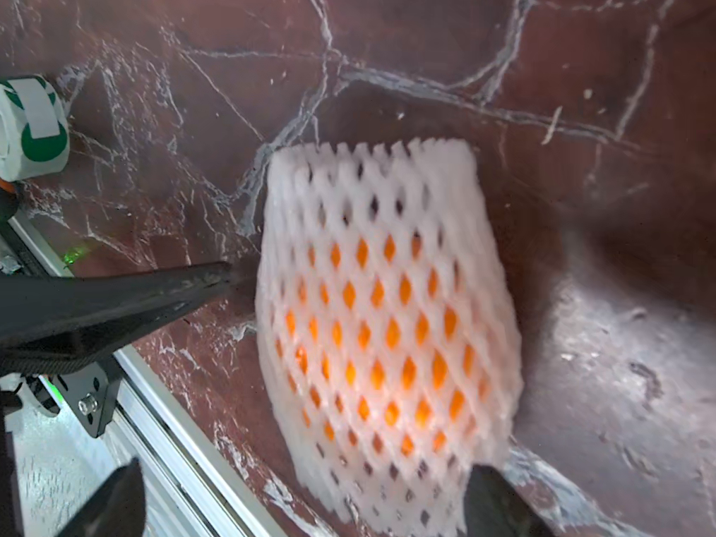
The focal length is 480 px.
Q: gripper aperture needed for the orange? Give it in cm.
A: Approx. 6.9cm.
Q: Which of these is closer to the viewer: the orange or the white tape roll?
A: The orange.
